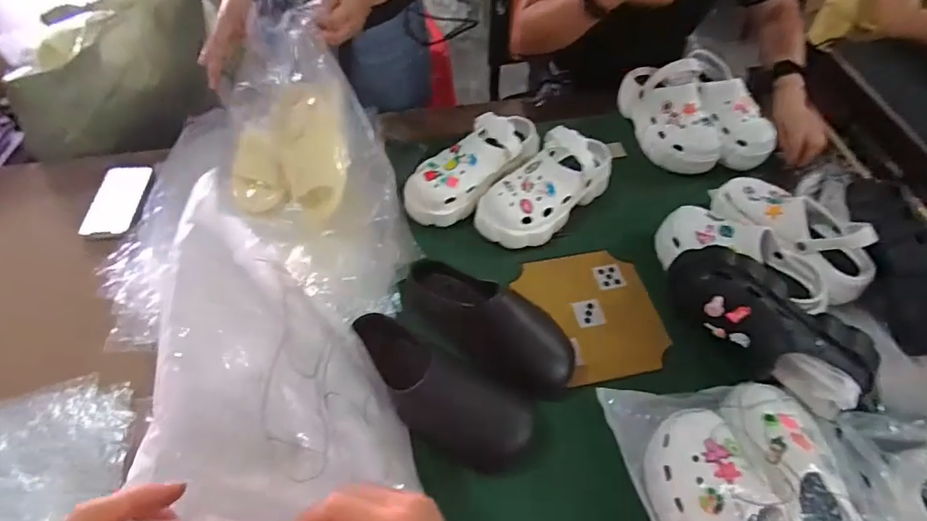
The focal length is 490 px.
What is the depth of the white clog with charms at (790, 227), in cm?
78.2
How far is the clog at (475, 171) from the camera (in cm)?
83.9
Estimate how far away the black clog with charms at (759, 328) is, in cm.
67.6
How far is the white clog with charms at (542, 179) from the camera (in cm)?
82.5
